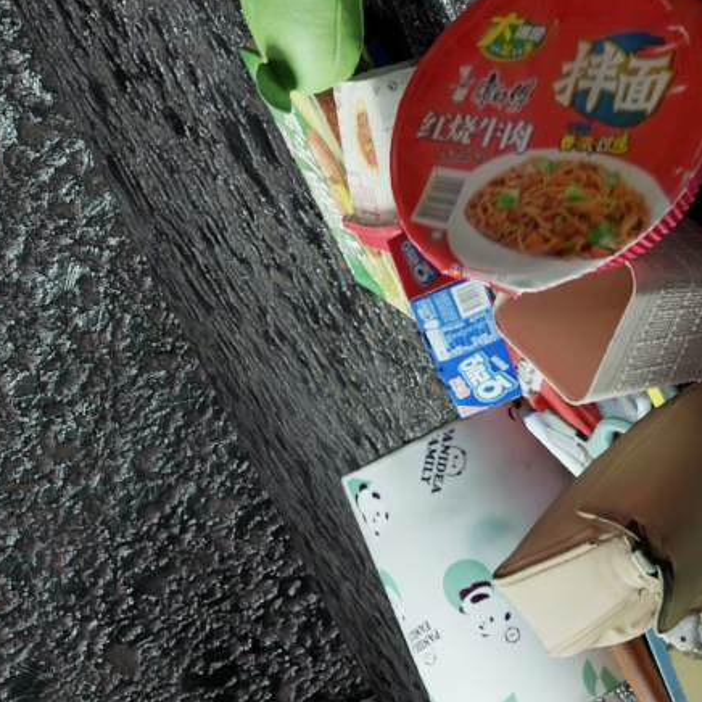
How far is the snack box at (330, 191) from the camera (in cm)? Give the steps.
Edge pixels: (293, 93), (400, 312)
True span ≈ 19.5 cm
Span in pixels = √((400 − 293)² + (312 − 93)²) = 244 px
Focal length ≈ 1480 px
Depth = focal length × true span ÷ span in pixels = 1480 × 19.5 ÷ 244 = 118.3 cm
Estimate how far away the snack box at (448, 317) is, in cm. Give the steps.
Edge pixels: (404, 238), (465, 416)
True span ≈ 13.8 cm
Span in pixels = √((465 − 404)² + (416 − 238)²) = 188 px
Depth = focal length × true span ÷ span in pixels = 1480 × 13.8 ÷ 188 = 108.6 cm
